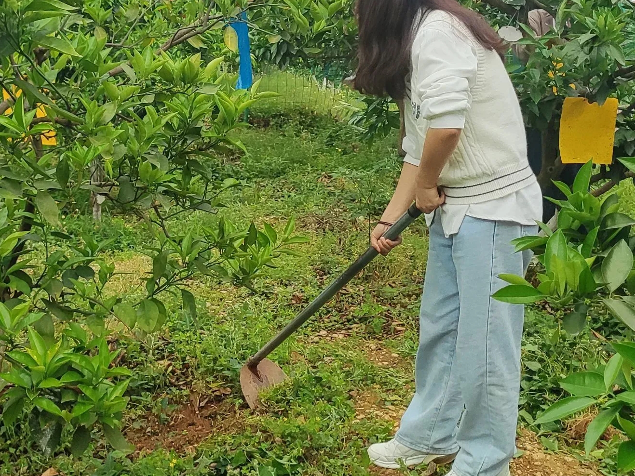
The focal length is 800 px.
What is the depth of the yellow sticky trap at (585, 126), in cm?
302.9
